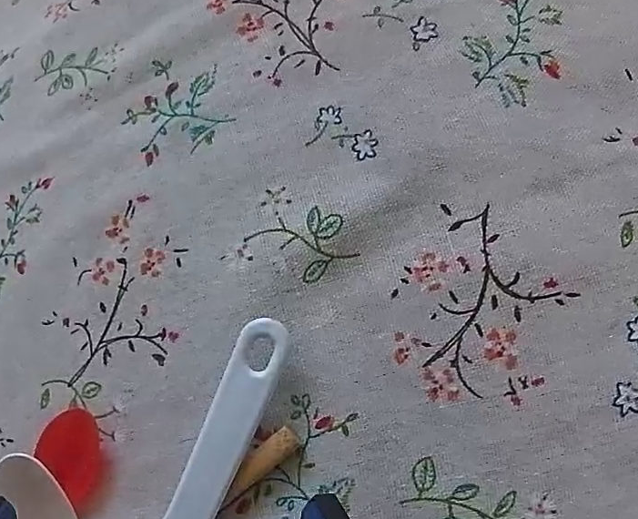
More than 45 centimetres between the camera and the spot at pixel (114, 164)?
no
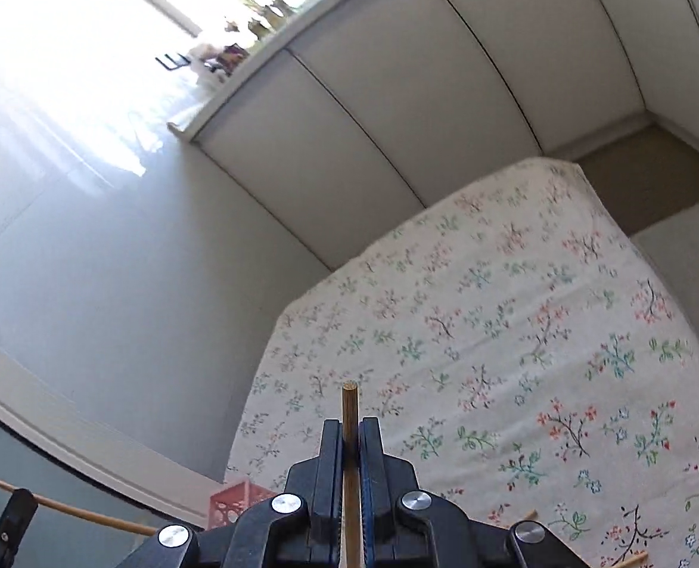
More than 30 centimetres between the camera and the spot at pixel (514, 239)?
yes
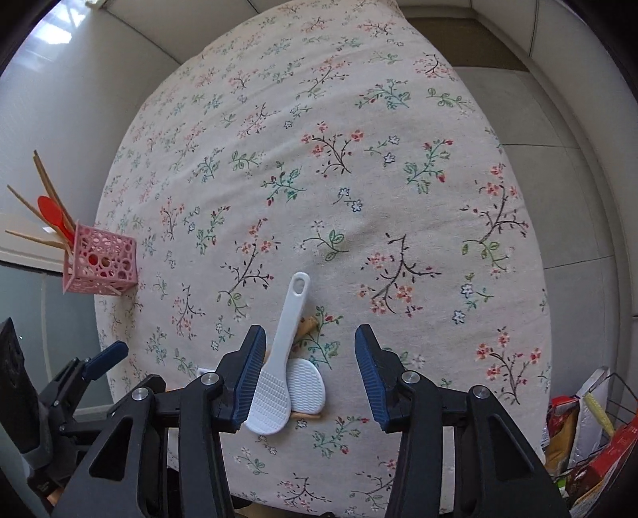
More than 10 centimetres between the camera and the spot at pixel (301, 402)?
yes
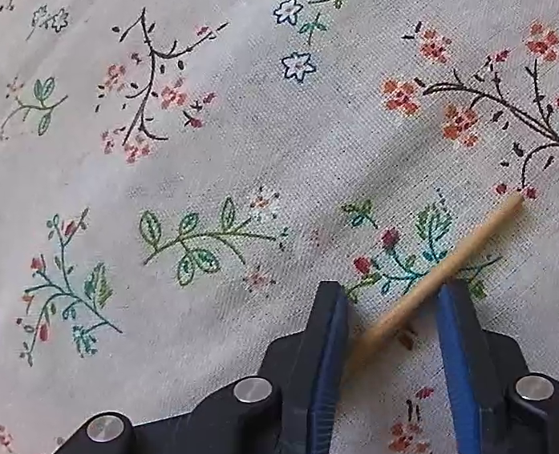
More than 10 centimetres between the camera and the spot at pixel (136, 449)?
no
